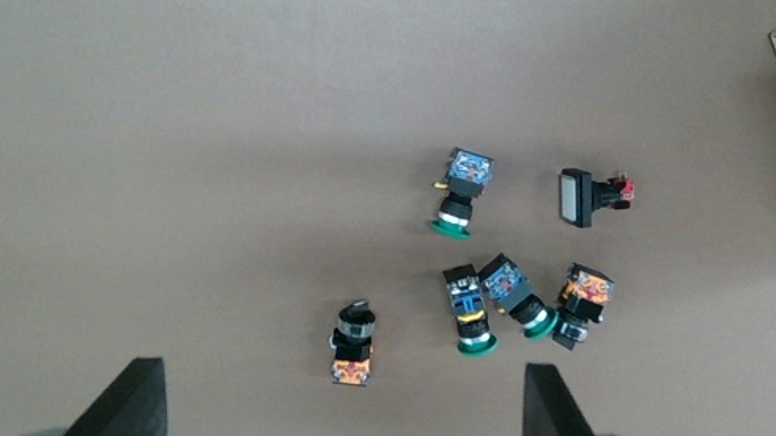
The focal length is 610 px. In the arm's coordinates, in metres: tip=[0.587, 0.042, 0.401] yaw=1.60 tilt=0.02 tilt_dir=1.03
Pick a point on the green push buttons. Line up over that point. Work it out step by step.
Green push buttons: at (476, 317)
Spot straight below the gripper: (369, 164)
Gap right in the image ≈ 0.095 m
Gap up in the image ≈ -0.139 m
Image right, in the arm's axes = (cos(yaw), sin(yaw)) = (cos(1.60), sin(1.60)) = (-0.029, 1.000)
Image up, in the arm's axes = (-sin(yaw), cos(yaw)) = (-1.000, -0.029)
Move = gap right · image right + gap up · image up = 0.095 · (-0.029, 1.000) + (-0.139) · (-1.000, -0.029) = (0.136, 0.099) m
Goal = tip + move = (0.587, 0.042) + (0.136, 0.099) = (0.723, 0.141) m
Distance to move = √(0.136² + 0.099²) = 0.168 m
Lined up before the move (within 0.02 m)? 0.168 ≥ 0.02, so no
